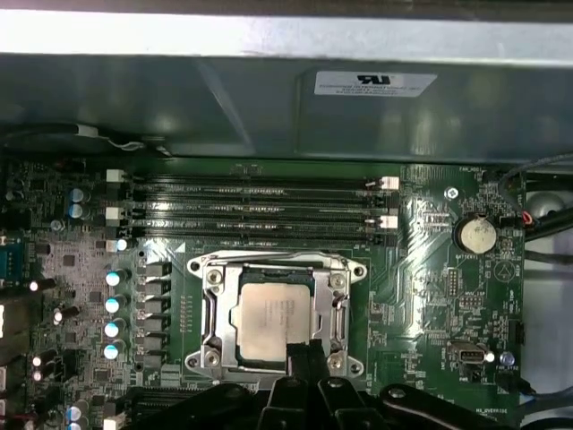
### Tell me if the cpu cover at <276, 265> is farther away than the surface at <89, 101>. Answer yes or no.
Yes

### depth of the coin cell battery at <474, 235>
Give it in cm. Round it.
20 centimetres

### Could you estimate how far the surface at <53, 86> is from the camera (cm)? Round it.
11 centimetres

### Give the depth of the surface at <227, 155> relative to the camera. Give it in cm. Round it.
20 centimetres

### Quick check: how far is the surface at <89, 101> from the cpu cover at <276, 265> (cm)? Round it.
12 centimetres

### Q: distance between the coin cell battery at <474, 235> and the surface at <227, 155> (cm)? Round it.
15 centimetres

